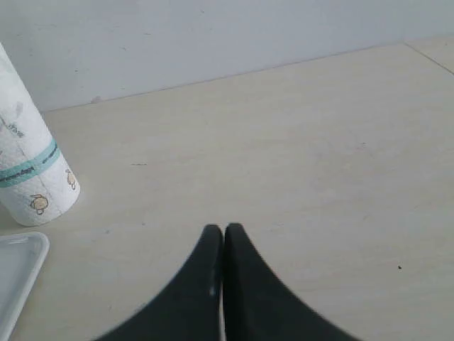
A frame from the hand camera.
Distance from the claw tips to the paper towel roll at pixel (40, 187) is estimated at 0.347 metres.
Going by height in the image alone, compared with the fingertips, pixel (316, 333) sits lower.
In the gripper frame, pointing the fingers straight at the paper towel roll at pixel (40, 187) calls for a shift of 0.206 metres left and 0.100 metres down.
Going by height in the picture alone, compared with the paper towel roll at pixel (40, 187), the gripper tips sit lower.
